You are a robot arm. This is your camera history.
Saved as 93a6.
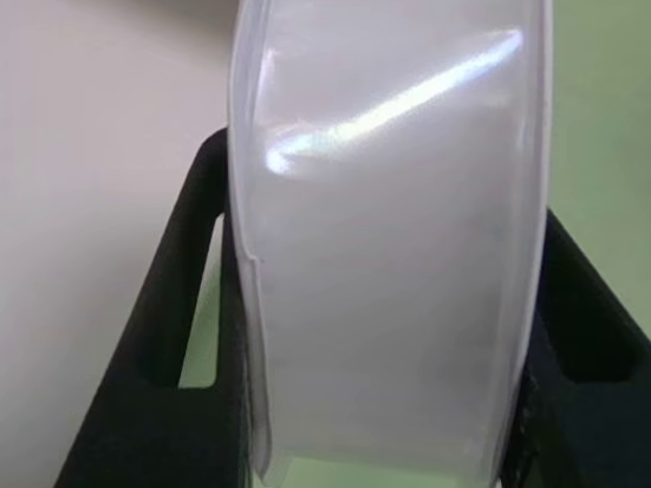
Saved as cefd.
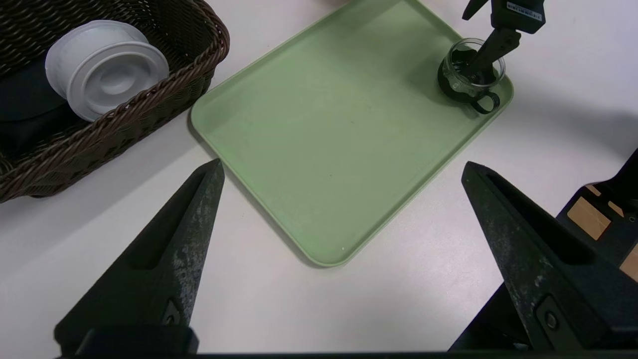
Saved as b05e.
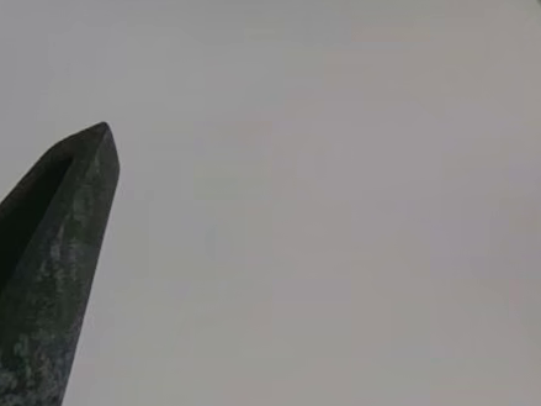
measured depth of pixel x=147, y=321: 313 millimetres.
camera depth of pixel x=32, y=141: 406 millimetres.
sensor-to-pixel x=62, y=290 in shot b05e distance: 102 millimetres.
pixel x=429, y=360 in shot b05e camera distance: 275 millimetres.
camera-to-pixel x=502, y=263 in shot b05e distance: 299 millimetres.
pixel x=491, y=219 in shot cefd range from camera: 104 millimetres.
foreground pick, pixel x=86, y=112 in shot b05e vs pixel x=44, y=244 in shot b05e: Pixel x=44, y=244 in shot b05e.
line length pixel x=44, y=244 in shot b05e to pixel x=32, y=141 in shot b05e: 323 millimetres.
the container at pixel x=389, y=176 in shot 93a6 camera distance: 122 millimetres.
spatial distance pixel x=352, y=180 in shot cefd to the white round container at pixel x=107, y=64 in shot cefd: 282 millimetres.
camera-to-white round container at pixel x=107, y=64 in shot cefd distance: 304 millimetres.
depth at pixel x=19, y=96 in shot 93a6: 326 millimetres.
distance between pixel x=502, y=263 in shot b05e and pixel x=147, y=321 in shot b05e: 138 millimetres.
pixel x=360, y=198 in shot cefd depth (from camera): 387 millimetres.
